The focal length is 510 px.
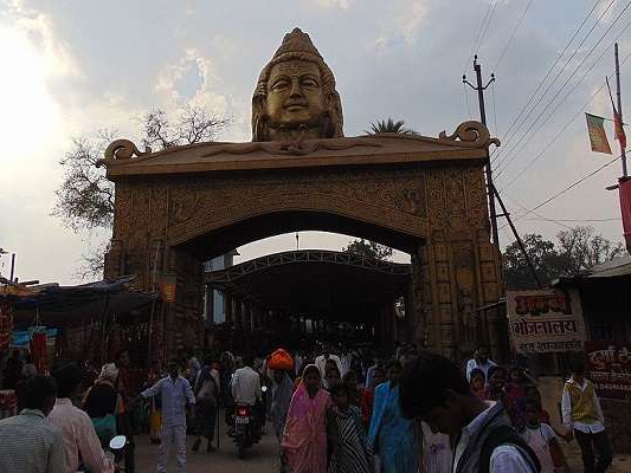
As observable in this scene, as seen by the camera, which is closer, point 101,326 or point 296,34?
point 101,326

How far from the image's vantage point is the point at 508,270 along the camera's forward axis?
43719 mm

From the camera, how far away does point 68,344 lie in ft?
33.0

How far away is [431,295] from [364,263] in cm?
707

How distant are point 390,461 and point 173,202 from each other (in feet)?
37.5

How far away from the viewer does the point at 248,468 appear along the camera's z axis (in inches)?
302

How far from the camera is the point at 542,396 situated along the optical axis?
10.00 meters

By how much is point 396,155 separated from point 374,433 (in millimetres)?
10476

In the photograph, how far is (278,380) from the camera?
285 inches

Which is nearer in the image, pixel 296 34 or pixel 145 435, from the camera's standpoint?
pixel 145 435

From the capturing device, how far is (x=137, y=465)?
7704 mm

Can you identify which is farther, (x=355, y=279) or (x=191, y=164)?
(x=355, y=279)

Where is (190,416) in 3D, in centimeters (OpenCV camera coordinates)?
(-256, 368, 1032)

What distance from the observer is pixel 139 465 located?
7694 millimetres

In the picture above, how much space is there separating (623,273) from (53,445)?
31.6 ft

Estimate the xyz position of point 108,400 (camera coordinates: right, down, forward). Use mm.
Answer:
(-1980, 1567, 4778)

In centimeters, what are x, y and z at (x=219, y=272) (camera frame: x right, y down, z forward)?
(-408, 153, 2154)

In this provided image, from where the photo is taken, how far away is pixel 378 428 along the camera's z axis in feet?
15.6

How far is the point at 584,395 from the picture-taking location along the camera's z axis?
6.43 metres

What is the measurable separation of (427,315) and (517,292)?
4.20 metres

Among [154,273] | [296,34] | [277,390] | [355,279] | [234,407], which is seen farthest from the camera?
[355,279]

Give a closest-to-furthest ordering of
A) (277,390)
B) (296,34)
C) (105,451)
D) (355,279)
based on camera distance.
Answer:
(105,451) → (277,390) → (296,34) → (355,279)

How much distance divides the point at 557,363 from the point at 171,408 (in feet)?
27.5
